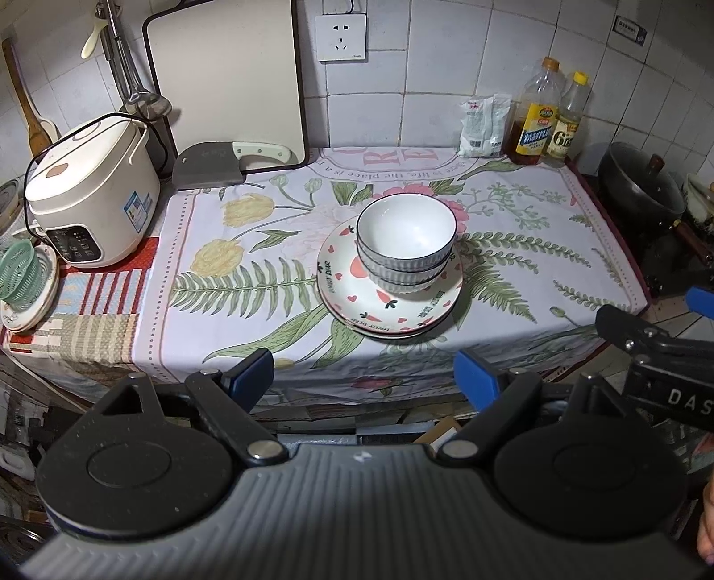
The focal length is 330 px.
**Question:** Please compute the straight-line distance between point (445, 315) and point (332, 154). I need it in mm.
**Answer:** 426 mm

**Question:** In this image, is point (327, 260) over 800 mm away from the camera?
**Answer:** no

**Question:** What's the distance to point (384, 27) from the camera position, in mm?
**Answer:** 463 mm

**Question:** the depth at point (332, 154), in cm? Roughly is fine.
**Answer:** 66 cm

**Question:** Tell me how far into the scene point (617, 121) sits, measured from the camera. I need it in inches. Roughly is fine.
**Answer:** 24 in

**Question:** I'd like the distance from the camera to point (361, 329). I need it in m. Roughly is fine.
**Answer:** 0.42 m

